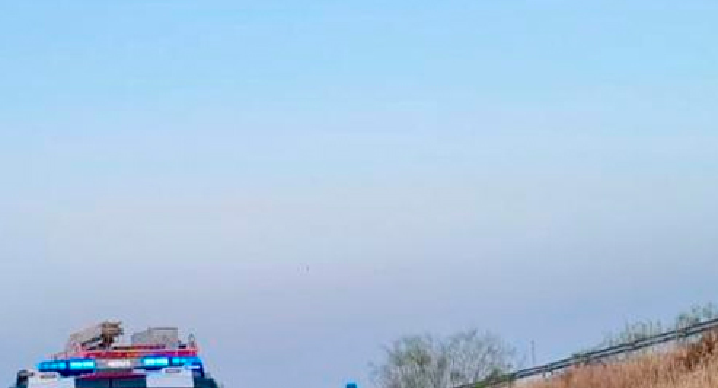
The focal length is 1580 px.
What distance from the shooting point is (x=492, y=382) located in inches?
1918

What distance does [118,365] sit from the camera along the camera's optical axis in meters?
12.8

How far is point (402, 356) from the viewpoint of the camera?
195 ft

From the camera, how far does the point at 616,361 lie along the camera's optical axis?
36.7 meters

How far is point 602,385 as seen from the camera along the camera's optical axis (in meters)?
33.5

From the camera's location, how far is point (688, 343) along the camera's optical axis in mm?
33018

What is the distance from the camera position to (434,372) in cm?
5834

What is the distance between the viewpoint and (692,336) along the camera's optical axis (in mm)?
33969

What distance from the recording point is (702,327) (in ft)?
109

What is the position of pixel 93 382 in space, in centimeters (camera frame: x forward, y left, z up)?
(1214, 205, -146)

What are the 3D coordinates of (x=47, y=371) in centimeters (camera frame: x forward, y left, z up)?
(1232, 245, -139)
